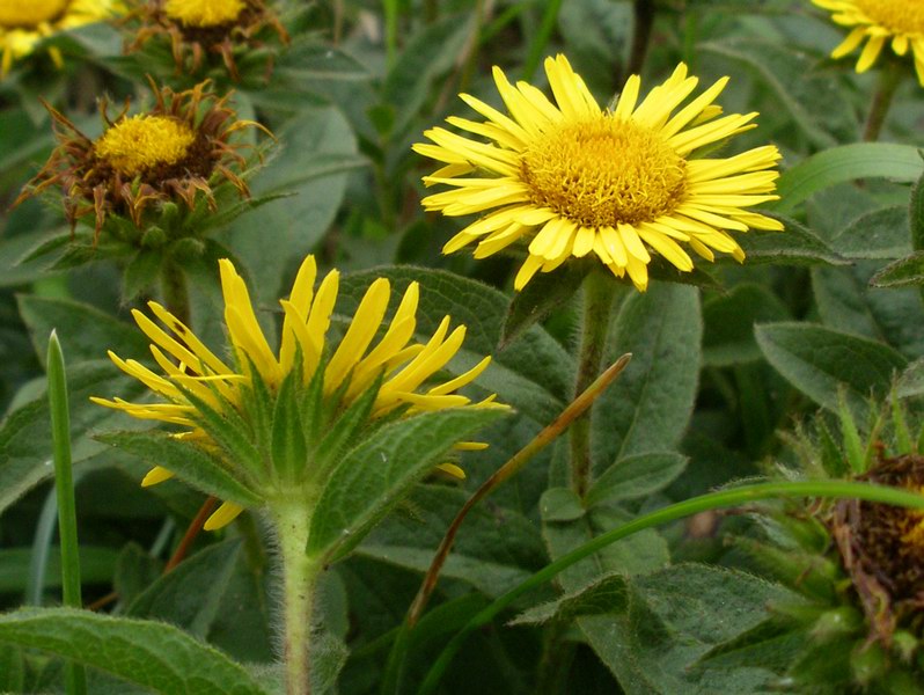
Could you tell me how far apart the hairy green leaf at (x=385, y=474) and the hairy flower stem at (x=589, y=370) really are?
A: 8.6 inches
B: 4.7 inches
C: 1.4 inches
D: 2.6 inches
Answer:
C: 1.4 inches
From the camera, how far is the flower center disc at (x=605, y=173)?
A: 1.6 inches
B: 6.7 inches
C: 3.2 inches
Answer:
B: 6.7 inches
In this image, is the withered flower head at (x=146, y=158) over 4 inches away from the camera?
A: No
B: Yes
Answer:
B: Yes
The green leaf at (x=483, y=320): how much farther than the yellow flower head at (x=298, y=360)? Use inches.
Answer:
1.0 inches
How far back from the lens is the hairy green leaf at (x=385, y=474)?
A: 1.2 inches
B: 5.8 inches
C: 3.4 inches
D: 2.0 inches
Answer:
B: 5.8 inches
Which is the more distant of the point at (x=813, y=254) and the point at (x=389, y=589)?
A: the point at (x=389, y=589)
B: the point at (x=813, y=254)
Answer:
A: the point at (x=389, y=589)
